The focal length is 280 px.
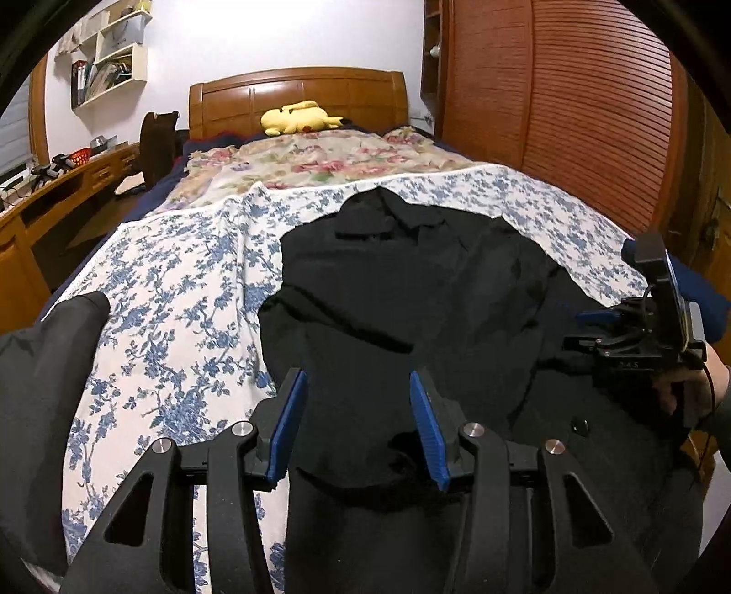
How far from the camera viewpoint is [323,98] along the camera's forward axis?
1371mm

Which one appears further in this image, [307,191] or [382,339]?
[307,191]

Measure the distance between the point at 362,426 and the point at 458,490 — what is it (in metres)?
0.121

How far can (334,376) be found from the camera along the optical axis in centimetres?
21.8

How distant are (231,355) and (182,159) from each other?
139.5 cm

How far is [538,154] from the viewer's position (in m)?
0.840

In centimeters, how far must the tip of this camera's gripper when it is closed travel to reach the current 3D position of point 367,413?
7.2

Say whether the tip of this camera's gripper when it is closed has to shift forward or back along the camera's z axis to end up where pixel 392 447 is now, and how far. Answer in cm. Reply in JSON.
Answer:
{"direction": "forward", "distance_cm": 3.5}

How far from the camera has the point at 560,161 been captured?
748 millimetres

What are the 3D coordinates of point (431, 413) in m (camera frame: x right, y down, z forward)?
(0.024, 0.035, 0.088)

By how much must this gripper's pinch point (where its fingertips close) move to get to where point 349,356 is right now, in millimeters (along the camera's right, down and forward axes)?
(-8, 6, 111)

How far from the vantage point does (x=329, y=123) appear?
133.2 cm

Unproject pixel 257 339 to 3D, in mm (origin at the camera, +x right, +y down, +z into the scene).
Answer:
(-99, 30, 267)

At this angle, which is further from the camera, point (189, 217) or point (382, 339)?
point (189, 217)

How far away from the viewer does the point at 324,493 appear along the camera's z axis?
5.46 inches

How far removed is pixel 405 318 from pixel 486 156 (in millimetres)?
1286

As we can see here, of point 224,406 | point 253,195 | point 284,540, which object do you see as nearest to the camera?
point 284,540

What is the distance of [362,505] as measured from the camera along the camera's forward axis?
0.138m

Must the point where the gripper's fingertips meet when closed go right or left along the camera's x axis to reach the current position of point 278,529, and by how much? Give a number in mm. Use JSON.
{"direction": "left", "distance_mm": 47}

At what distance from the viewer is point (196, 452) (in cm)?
6.8

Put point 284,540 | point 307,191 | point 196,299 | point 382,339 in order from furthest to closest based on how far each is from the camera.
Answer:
1. point 307,191
2. point 196,299
3. point 382,339
4. point 284,540

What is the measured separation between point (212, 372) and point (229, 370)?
1.9cm

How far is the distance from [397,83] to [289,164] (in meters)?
1.227

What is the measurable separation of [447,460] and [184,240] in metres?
0.540

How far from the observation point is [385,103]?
4.912 feet

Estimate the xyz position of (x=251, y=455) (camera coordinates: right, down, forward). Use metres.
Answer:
(-0.030, 0.042, 0.069)

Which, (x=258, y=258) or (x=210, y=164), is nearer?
(x=258, y=258)
